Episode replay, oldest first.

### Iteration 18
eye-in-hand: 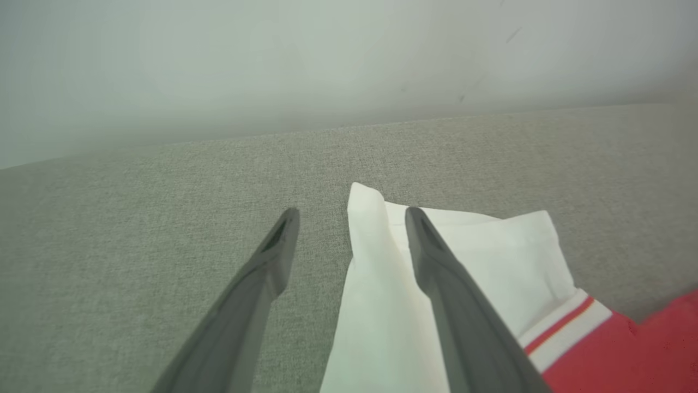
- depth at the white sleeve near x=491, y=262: 16.7 cm
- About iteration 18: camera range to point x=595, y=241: 18.1 cm
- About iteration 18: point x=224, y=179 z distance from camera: 19.5 cm

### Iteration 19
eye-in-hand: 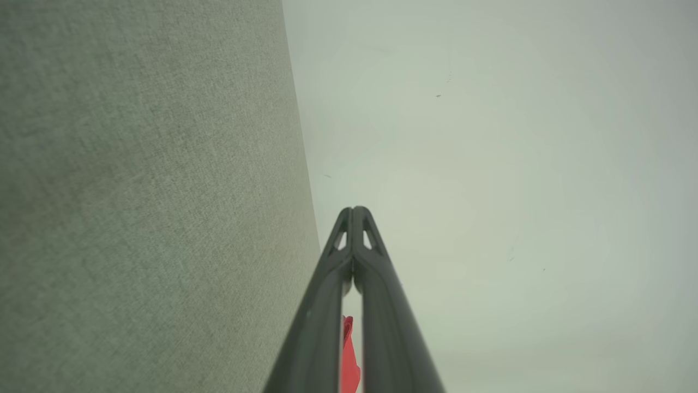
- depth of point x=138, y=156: 14.1 cm
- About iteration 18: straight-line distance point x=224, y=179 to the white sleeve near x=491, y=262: 19.3 cm
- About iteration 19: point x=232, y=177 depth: 22.9 cm
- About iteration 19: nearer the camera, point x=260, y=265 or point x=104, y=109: point x=104, y=109
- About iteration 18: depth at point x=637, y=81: 41.7 cm
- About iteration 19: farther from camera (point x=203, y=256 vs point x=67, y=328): point x=203, y=256
